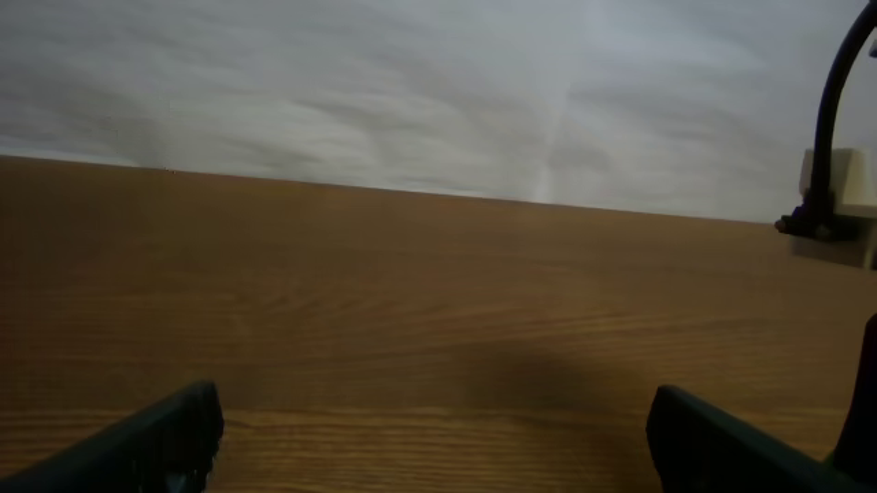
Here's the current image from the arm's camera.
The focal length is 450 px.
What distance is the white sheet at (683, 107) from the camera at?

I'd say 63.3 centimeters.

